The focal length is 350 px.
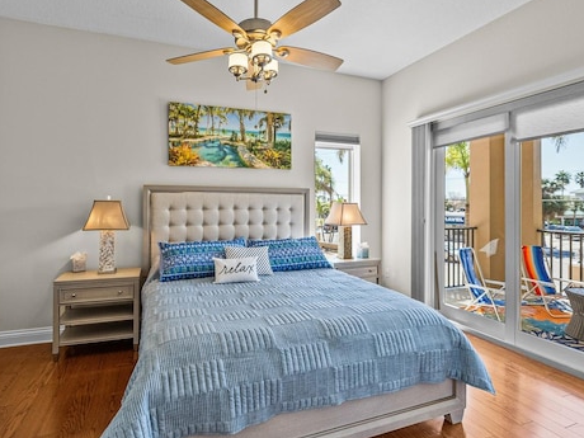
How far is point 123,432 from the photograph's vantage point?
126 centimetres

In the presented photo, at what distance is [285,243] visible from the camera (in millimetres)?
3391

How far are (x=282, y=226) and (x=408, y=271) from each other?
5.25 feet

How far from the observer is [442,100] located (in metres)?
3.79

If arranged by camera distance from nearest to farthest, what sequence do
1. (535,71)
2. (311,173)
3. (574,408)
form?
1. (574,408)
2. (535,71)
3. (311,173)

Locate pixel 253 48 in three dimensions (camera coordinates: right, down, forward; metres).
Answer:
(-0.22, -0.96, 1.91)

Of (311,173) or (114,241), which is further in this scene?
(311,173)

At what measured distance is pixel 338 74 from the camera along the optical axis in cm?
431

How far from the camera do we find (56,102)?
3015mm

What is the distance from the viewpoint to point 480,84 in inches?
134

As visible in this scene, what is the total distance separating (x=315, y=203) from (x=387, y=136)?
129 cm

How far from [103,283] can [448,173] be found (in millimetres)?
3650

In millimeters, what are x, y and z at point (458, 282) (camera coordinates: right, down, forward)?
(1747, 664, 3917)

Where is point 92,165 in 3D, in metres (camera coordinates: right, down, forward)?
(-1.93, -0.52, 3.16)

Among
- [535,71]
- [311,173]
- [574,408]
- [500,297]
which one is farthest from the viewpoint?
[311,173]

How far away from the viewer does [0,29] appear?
2.82m

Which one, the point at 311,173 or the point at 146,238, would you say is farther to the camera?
the point at 311,173

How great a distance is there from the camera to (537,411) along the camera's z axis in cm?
236

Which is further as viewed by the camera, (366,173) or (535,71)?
(366,173)

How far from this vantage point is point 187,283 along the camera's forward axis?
2.65 m

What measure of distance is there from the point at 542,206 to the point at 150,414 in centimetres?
332

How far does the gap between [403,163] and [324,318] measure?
2.93 meters

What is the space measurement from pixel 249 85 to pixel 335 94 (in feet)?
7.02
